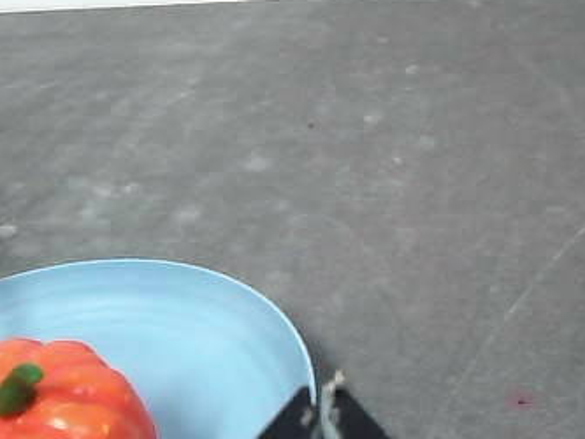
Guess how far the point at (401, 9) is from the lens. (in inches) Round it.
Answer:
27 in
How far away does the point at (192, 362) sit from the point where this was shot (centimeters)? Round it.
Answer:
32 cm
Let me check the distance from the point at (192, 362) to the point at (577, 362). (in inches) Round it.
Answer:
6 in
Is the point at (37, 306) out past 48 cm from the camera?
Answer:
no
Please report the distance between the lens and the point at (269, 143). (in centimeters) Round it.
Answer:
50 cm
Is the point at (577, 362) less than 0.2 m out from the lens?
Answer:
no
